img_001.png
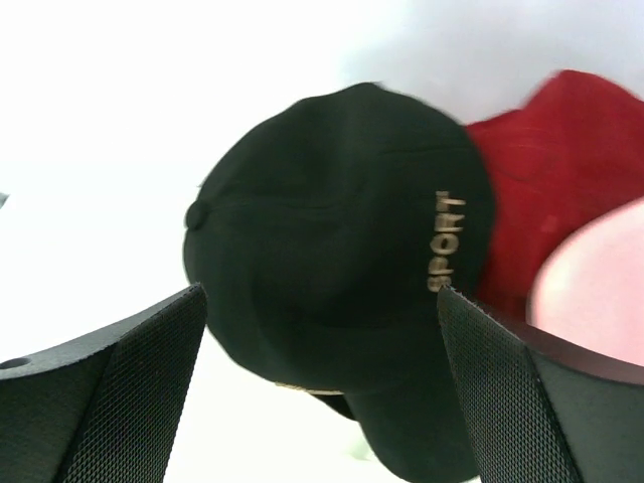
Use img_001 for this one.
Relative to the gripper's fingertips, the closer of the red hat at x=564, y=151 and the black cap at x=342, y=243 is the black cap.
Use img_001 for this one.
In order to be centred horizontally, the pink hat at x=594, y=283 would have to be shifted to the left.
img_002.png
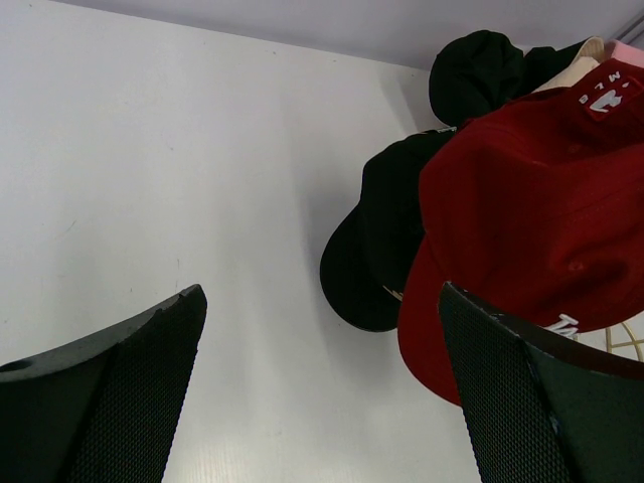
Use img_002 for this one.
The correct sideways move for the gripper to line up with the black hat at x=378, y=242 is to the right.
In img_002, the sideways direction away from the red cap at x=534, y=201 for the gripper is left.
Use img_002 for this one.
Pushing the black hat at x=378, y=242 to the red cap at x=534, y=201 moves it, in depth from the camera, closer
